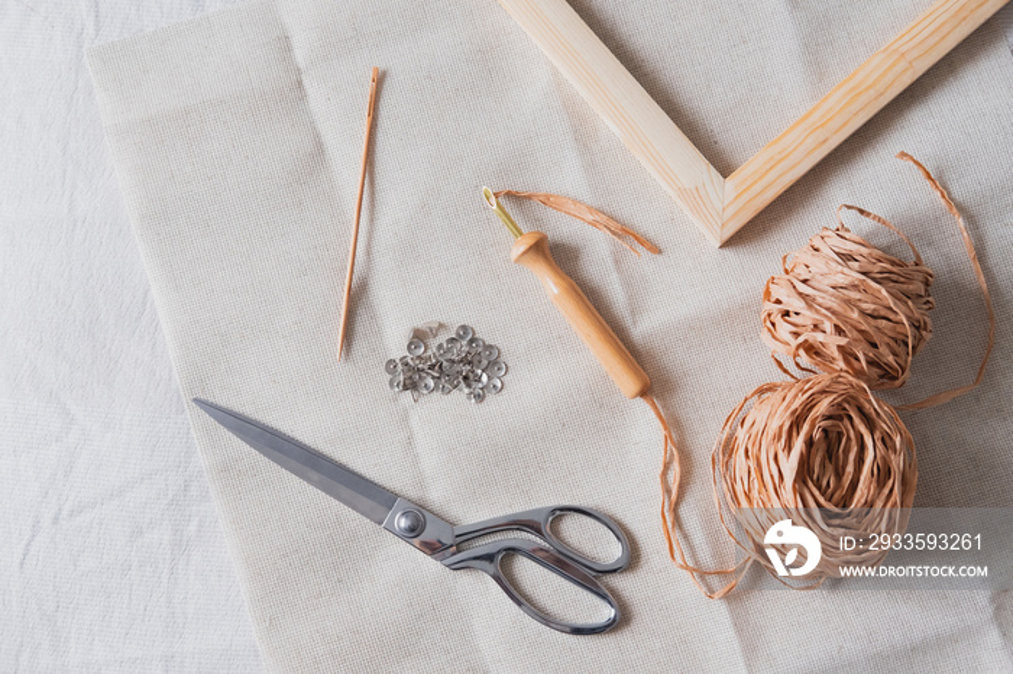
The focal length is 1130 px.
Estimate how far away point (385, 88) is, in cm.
60.6
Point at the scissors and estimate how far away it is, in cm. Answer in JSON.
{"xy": [446, 532], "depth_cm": 57.8}
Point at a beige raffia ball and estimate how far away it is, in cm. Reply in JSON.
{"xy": [816, 466], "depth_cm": 51.8}
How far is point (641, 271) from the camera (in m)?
0.596
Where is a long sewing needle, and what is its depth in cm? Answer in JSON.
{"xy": [358, 211], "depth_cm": 59.7}
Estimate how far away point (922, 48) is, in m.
0.580
